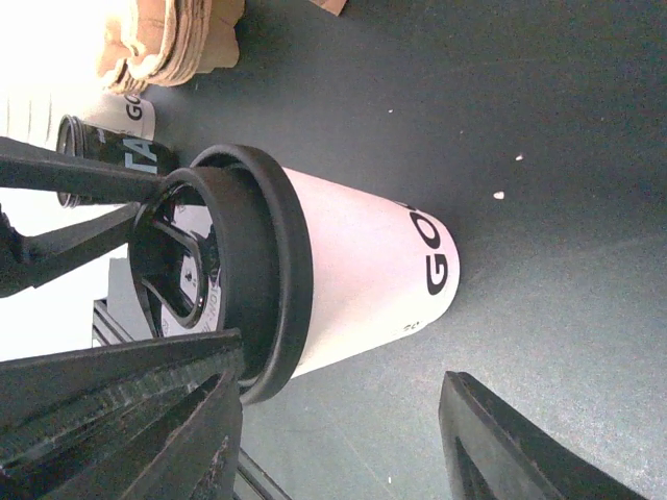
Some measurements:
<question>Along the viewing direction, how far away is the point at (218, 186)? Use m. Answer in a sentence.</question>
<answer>The camera is separated from the point at (218, 186) by 0.116m.</answer>
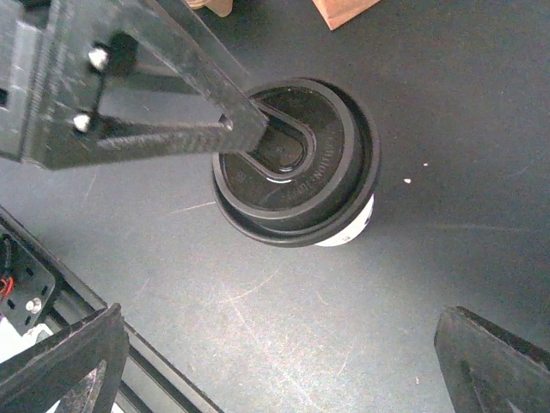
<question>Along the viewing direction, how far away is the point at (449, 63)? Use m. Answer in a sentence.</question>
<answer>The camera is separated from the point at (449, 63) by 0.260m.</answer>
